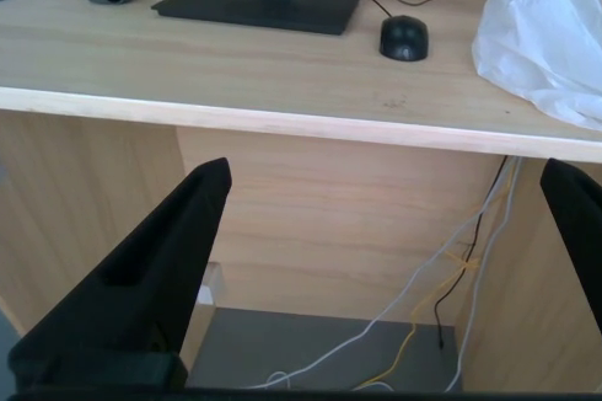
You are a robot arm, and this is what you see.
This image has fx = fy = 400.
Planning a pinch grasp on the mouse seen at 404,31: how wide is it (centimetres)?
4.7
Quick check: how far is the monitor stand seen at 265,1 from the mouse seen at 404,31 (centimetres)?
19.6
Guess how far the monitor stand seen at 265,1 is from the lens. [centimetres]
48.7
